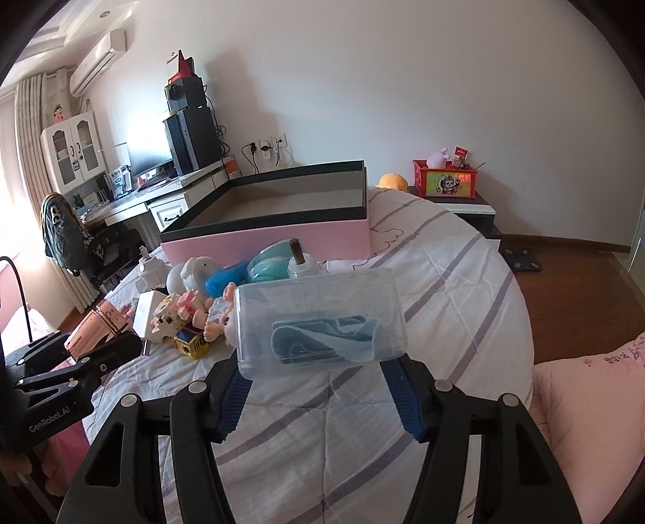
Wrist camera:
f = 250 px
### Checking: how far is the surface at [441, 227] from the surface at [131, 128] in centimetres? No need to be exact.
228 centimeters

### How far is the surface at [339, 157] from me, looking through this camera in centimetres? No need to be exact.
132 centimeters

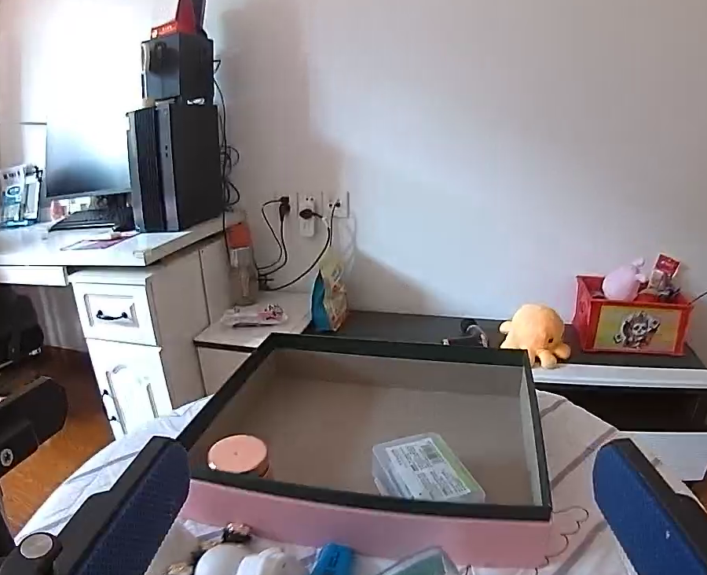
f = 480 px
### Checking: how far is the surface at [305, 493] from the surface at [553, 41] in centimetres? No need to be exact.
141 centimeters

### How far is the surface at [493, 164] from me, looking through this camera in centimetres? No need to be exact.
137 centimeters

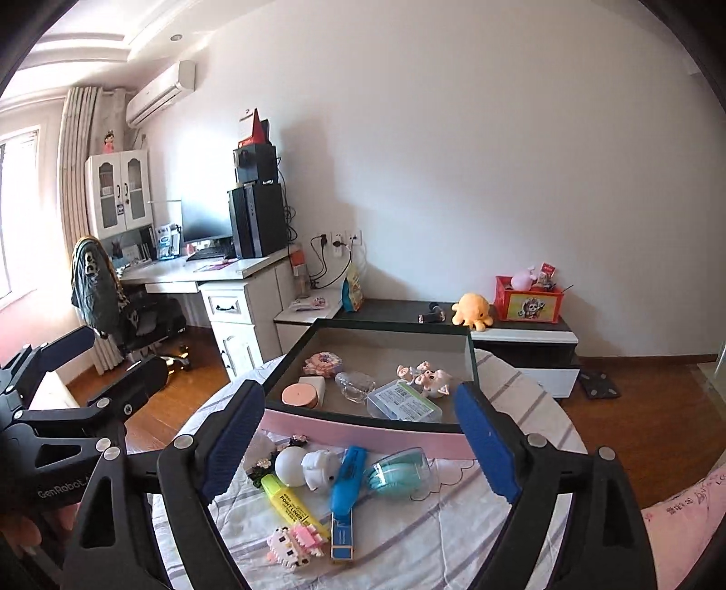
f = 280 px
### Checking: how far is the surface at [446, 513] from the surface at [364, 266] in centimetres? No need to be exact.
139 centimeters

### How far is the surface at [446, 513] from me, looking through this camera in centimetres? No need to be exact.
21 centimeters

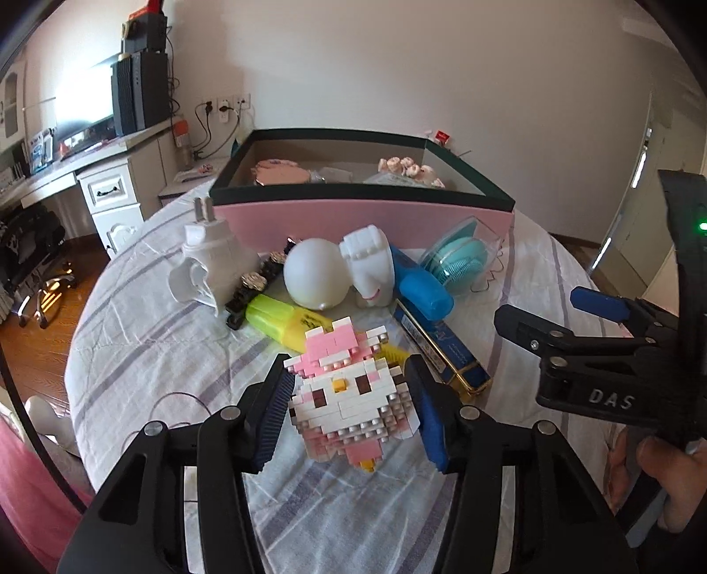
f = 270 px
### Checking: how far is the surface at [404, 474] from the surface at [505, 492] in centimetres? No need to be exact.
6 centimeters

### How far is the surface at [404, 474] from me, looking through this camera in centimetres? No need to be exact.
10 centimeters

